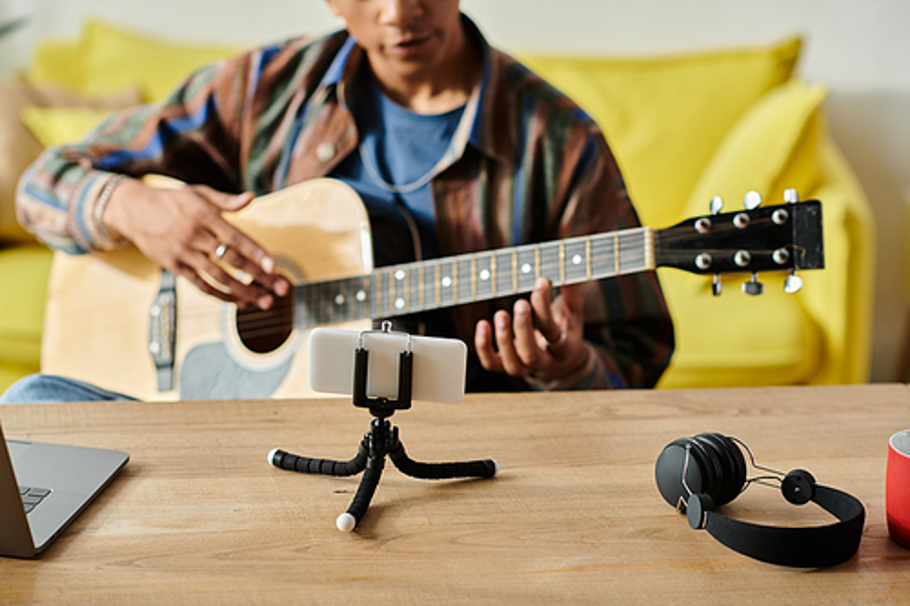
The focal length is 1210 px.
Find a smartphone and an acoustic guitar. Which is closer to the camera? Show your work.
Smartphone: at (384, 364), depth ≈ 100.6 cm
Acoustic guitar: at (343, 288), depth ≈ 148.9 cm
Comparison: 100.6 < 148.9
Closer: smartphone
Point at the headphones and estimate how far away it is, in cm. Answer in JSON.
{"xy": [727, 479], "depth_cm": 101.4}
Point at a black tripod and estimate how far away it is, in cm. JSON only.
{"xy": [379, 444], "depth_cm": 103.8}
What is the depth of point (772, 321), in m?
1.795
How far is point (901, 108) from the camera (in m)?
2.272
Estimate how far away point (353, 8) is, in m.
1.561
